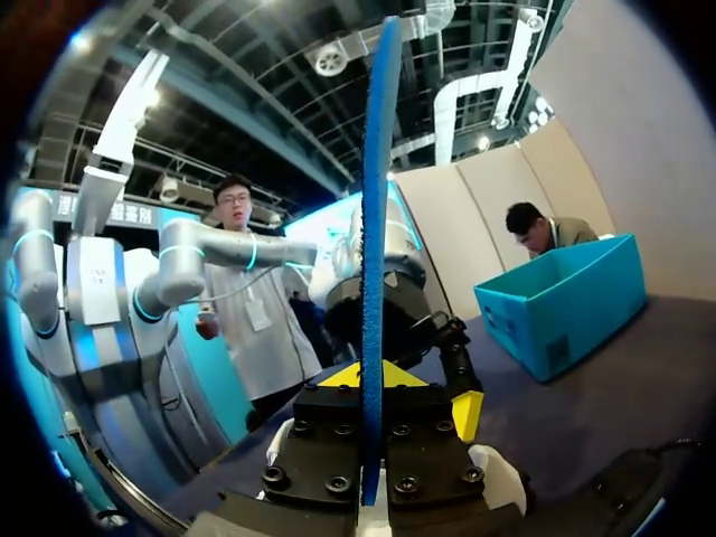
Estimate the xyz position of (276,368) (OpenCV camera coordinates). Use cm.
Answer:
(-41.2, 39.7, 88.6)

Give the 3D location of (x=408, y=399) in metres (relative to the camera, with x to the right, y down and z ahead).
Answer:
(0.012, 0.043, 0.072)

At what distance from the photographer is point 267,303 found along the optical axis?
925mm

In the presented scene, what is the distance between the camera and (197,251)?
1.421 feet

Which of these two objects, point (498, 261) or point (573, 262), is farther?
point (498, 261)

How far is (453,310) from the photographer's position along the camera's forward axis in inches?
73.81

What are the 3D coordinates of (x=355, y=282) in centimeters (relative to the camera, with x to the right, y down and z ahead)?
(-1.6, 0.6, 20.2)

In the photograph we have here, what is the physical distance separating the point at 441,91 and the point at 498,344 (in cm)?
459.6

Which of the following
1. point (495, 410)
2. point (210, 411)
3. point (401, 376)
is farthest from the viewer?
point (210, 411)

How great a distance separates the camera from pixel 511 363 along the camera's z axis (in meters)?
0.382

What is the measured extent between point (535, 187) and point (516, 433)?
245.0cm

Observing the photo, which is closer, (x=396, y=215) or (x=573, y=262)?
(x=396, y=215)

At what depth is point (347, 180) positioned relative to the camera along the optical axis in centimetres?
607.3

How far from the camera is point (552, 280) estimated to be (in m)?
0.572

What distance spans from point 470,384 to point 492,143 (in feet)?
21.335

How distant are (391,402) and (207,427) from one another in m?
2.620

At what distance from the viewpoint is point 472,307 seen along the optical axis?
1895mm

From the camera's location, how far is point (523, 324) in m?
0.303

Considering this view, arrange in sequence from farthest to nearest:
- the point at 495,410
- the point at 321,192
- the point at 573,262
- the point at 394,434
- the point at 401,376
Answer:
1. the point at 321,192
2. the point at 573,262
3. the point at 495,410
4. the point at 401,376
5. the point at 394,434

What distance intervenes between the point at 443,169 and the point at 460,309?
1300 millimetres

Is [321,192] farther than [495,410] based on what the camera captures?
Yes

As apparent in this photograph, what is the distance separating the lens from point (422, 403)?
6.9 centimetres

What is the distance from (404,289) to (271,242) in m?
0.558
